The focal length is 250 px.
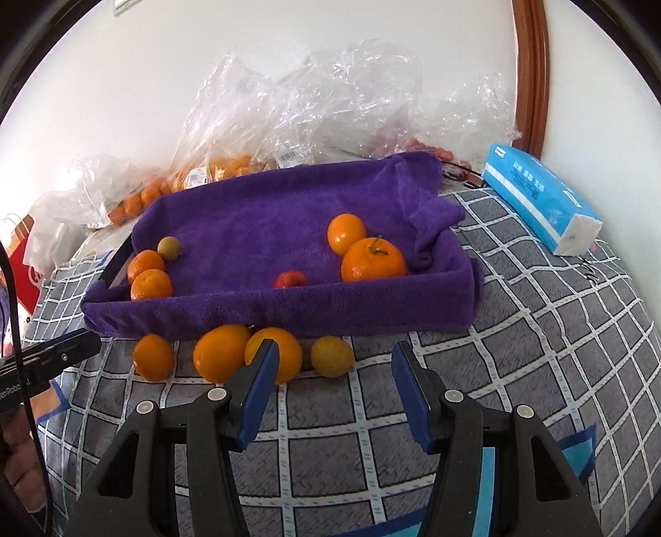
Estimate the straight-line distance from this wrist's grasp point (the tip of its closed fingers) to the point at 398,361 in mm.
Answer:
39

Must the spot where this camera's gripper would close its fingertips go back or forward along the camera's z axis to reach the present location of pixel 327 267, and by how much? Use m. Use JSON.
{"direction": "forward", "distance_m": 0.071}

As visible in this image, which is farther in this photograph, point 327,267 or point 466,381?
point 327,267

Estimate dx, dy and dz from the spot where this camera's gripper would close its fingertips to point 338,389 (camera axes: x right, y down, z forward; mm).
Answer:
(0, 24, 5)

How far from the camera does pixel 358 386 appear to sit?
13.5cm

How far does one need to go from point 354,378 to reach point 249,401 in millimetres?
78

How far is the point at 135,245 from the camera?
221mm

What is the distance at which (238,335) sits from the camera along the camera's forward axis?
141mm

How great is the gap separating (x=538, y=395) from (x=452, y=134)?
38.9 centimetres

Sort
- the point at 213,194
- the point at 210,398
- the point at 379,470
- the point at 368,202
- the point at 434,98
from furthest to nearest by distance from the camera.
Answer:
1. the point at 434,98
2. the point at 213,194
3. the point at 368,202
4. the point at 379,470
5. the point at 210,398

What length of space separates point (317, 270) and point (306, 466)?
0.458ft

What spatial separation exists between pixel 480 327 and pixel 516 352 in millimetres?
32

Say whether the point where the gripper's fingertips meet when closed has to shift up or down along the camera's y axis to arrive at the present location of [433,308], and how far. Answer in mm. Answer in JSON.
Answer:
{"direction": "up", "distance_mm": 20}

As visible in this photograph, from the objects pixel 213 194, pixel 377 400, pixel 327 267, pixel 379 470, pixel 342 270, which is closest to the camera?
pixel 379 470

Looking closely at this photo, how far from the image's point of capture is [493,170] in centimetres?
25.6

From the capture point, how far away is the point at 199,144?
32.8cm

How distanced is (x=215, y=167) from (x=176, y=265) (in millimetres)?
191

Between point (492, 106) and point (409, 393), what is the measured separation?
0.441 metres

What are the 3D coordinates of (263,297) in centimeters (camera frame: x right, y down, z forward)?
(-4.1, 0.9, 14.2)

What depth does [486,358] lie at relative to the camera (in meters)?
0.132

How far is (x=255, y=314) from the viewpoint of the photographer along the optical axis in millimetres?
147

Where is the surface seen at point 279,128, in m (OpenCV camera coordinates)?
(-0.078, -0.215, 0.304)

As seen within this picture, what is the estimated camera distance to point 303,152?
12.10 inches

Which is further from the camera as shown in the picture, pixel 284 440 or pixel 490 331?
pixel 490 331

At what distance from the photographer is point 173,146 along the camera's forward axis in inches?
14.81

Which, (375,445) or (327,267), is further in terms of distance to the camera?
(327,267)

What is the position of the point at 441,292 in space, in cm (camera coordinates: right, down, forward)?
(6.2, 0.6, 14.1)
